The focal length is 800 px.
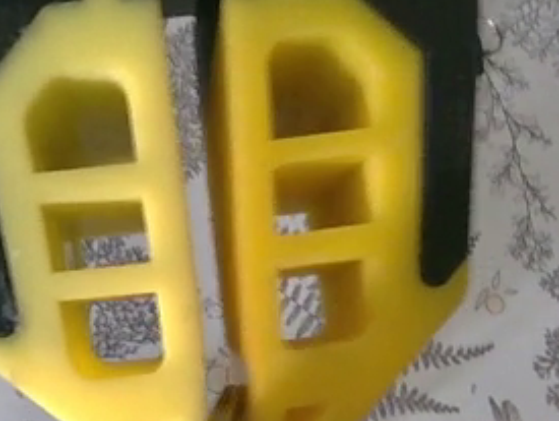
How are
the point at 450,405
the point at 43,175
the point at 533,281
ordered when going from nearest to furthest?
1. the point at 43,175
2. the point at 450,405
3. the point at 533,281

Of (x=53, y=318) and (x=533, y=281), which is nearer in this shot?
(x=53, y=318)

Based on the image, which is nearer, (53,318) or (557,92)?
(53,318)

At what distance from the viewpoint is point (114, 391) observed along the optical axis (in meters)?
0.09

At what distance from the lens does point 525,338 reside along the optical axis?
11.86 inches

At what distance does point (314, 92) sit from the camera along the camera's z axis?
0.09 m

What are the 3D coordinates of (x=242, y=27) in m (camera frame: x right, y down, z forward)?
(-0.004, -0.019, 0.082)

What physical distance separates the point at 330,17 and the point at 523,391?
240mm

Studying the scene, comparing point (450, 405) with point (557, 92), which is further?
point (557, 92)

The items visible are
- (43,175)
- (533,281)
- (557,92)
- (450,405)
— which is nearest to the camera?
(43,175)

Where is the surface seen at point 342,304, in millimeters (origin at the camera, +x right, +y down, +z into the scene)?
(7, 11, 98)

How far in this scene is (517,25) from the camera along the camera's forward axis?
1.169 feet

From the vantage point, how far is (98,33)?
0.08 m

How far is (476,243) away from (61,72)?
0.832 feet

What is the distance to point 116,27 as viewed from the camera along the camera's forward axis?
0.08m

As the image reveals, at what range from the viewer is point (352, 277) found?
9.3 cm

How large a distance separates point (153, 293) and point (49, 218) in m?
0.01

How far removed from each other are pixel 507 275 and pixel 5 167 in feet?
0.84

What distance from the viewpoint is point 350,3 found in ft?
0.27

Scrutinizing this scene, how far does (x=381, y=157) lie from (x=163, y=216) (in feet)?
0.08

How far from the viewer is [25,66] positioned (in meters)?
0.08

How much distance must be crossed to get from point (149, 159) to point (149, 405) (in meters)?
0.03

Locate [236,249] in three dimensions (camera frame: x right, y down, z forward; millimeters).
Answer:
(-5, 4, 88)
